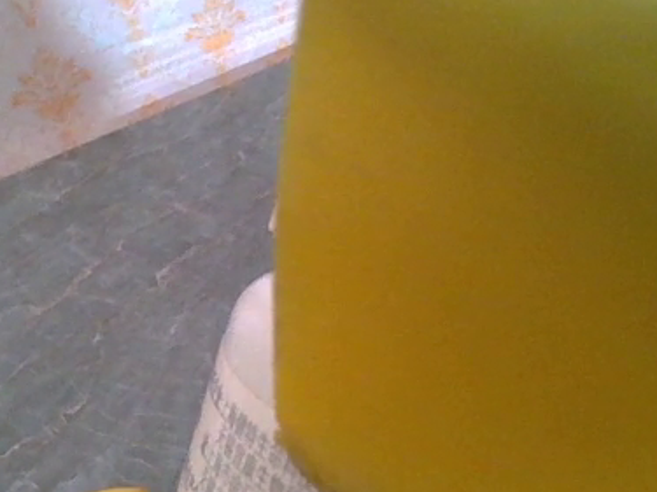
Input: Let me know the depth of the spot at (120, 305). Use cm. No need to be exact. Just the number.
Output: 37
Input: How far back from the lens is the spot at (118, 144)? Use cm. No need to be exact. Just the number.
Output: 49
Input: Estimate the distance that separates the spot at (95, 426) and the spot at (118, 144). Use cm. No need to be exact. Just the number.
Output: 24
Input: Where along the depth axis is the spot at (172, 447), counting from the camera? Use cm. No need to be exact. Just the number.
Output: 31
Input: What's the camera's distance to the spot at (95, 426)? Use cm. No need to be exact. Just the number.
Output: 31
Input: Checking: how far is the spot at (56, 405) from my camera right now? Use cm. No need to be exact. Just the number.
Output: 32
